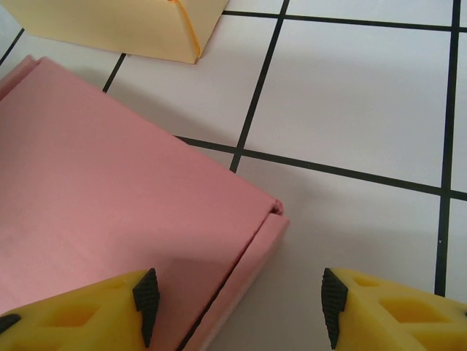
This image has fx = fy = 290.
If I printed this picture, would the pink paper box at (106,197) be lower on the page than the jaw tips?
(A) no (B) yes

A

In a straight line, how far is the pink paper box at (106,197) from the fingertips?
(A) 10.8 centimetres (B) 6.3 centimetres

B

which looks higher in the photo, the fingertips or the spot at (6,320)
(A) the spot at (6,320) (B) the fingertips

B

